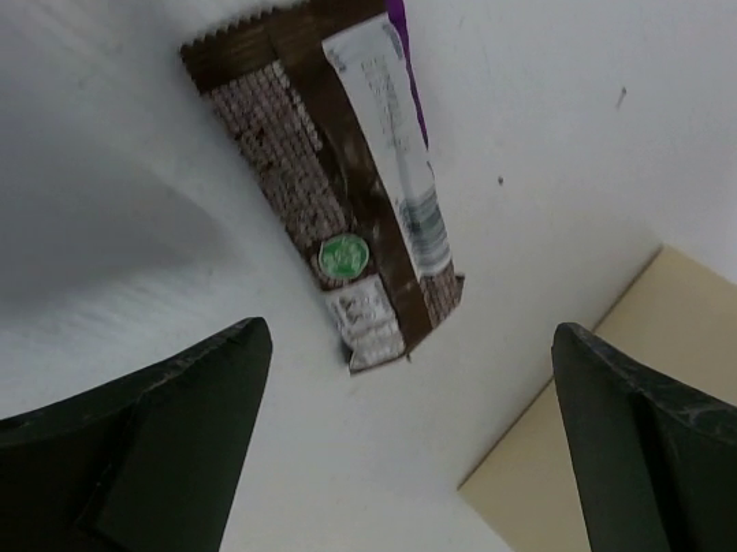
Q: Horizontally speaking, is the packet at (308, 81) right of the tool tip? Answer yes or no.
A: No.
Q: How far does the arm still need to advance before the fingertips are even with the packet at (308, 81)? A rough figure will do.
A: 5 cm in the pointing direction.
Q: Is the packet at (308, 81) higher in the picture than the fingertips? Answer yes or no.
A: Yes.
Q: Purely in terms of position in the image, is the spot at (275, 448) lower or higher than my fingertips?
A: The spot at (275, 448) is lower in the image.
